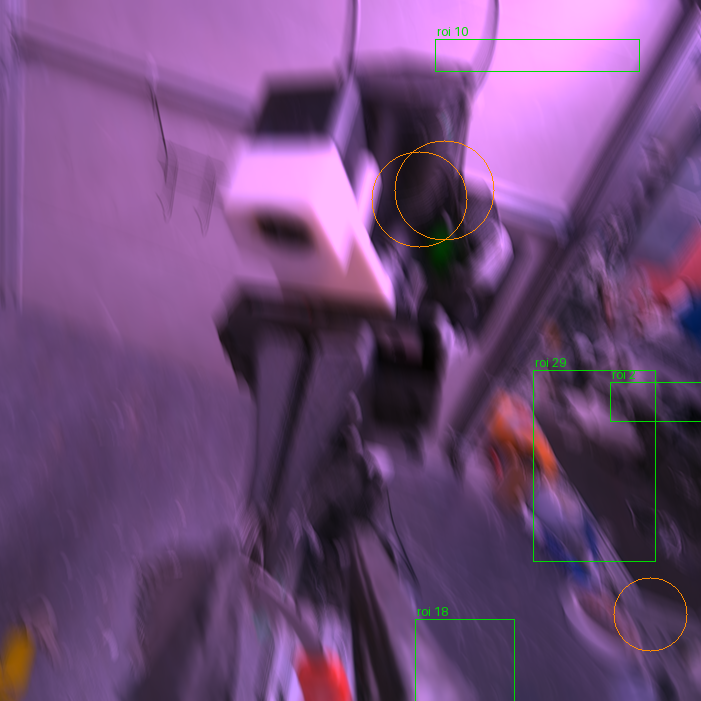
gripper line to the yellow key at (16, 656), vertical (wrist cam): down by 32 cm
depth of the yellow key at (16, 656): 35 cm
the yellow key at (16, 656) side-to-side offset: left by 25 cm
